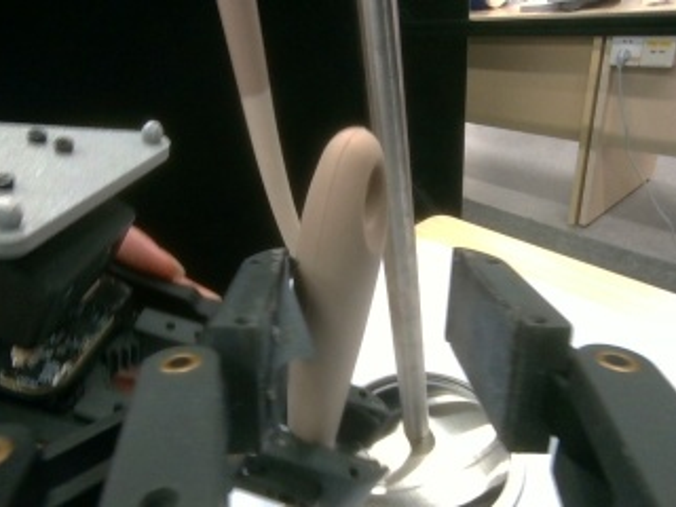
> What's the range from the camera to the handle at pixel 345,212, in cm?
Approximately 12.8 centimeters.
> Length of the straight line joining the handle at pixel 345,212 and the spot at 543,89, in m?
It comes to 1.706 meters.
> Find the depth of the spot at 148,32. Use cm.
I'd estimate 83.2 centimeters.
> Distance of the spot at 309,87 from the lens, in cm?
Around 107.8 centimeters.
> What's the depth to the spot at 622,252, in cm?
It's roughly 156.8 centimeters from the lens.
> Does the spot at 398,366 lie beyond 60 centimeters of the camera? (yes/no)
no
